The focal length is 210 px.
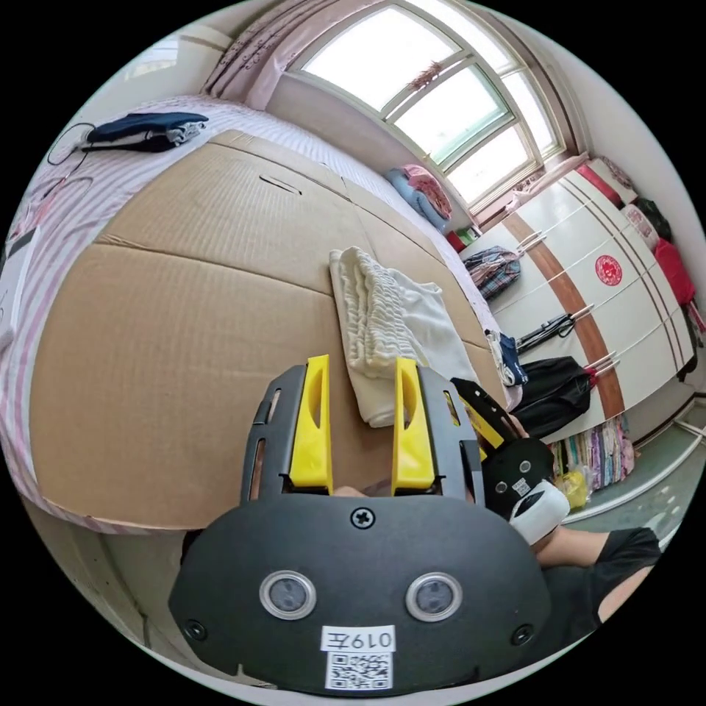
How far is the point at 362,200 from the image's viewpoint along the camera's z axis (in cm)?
83.5

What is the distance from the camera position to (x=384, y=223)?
848mm

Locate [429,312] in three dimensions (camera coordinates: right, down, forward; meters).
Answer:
(0.201, -0.124, 0.534)

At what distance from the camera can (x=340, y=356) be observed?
13.37 inches

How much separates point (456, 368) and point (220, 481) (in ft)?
1.74

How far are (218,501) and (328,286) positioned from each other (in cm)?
38.8

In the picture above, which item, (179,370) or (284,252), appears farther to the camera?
(284,252)

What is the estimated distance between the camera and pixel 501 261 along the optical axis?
2.21 metres

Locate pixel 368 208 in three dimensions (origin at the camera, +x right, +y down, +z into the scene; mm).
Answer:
(61, -702, 821)

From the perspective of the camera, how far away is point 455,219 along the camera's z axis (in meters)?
2.73

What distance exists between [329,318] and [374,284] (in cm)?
9.8

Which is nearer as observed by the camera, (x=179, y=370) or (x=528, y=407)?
(x=179, y=370)

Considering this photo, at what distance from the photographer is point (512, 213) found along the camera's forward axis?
2.20 metres

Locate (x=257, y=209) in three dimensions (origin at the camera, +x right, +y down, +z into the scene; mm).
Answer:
(-220, -336, 364)

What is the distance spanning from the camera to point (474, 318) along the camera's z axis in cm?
110.5

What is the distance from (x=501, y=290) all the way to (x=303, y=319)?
301.6cm

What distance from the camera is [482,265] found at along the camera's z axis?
7.823 ft

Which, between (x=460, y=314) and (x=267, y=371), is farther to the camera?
(x=460, y=314)

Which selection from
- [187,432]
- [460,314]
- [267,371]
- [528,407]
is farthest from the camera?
[528,407]

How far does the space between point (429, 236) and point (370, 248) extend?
1.29 meters

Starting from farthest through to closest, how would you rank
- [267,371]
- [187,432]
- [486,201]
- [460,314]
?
[486,201] > [460,314] > [267,371] > [187,432]

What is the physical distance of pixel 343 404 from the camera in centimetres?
30.6

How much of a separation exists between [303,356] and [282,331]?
0.05m
